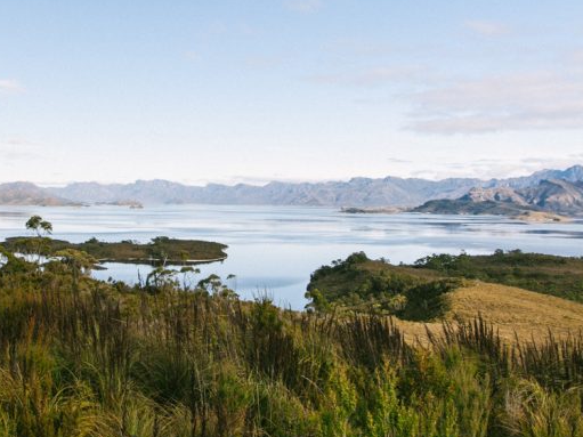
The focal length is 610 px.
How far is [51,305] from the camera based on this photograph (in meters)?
6.65

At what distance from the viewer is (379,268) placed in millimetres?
37913

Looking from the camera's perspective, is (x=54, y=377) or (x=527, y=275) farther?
(x=527, y=275)

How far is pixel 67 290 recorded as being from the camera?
337 inches

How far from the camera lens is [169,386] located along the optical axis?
5.46 metres

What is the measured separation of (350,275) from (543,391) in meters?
31.3

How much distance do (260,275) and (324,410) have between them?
4120 cm

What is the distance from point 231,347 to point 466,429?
2.23 metres

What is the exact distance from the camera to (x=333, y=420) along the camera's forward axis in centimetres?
288

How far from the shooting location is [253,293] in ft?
26.0

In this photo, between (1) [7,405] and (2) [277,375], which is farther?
(2) [277,375]

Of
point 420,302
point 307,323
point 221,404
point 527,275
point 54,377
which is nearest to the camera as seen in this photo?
point 221,404

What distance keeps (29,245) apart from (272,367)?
32.0 metres

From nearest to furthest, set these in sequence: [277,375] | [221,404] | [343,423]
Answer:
[343,423] → [221,404] → [277,375]

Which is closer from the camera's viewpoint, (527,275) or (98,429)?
(98,429)

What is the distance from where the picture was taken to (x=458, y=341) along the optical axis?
29.0ft

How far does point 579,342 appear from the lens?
29.0 feet

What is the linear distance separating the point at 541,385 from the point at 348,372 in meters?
3.14

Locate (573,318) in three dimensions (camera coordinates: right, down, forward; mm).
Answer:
(8170, 2980, 19718)

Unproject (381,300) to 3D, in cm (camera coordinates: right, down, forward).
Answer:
(347, 332, 2539)

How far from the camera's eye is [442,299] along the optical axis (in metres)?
22.9

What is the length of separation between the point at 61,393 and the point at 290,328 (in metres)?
3.05

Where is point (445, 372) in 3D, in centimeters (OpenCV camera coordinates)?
(135, 140, 583)
